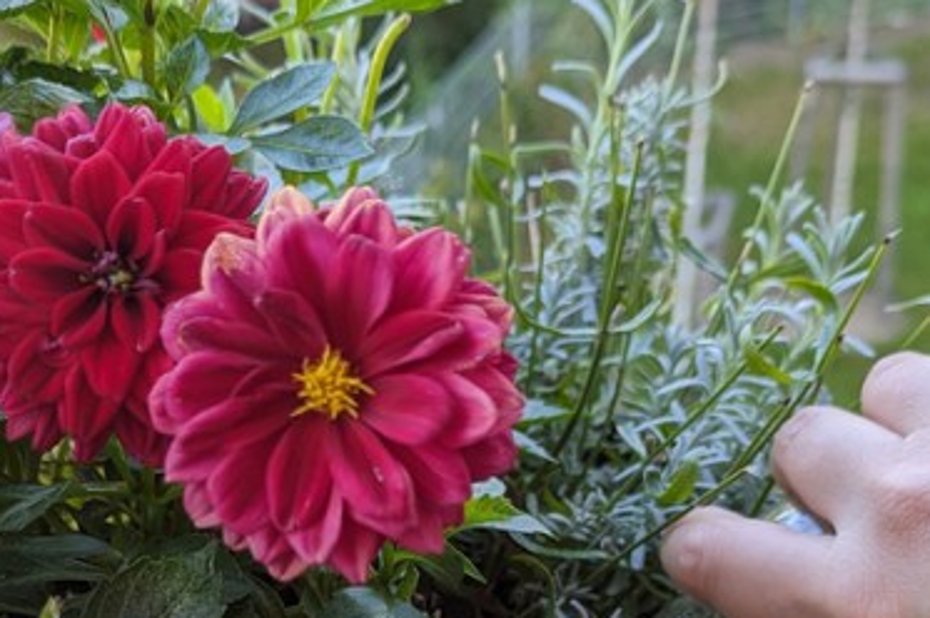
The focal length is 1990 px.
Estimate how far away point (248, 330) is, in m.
0.432
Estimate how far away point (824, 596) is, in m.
0.592
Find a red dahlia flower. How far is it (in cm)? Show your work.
Position in the image: (340, 385)
Edges: (263, 559), (400, 228)
Size in pixels = √((400 - 263)² + (559 - 228)²) = 358 px
Physical size ≈ 7.9 cm
Depth = focal length × physical size / size in pixels = 1990 × 7.9 / 358 = 43.9 cm
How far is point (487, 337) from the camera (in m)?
0.430
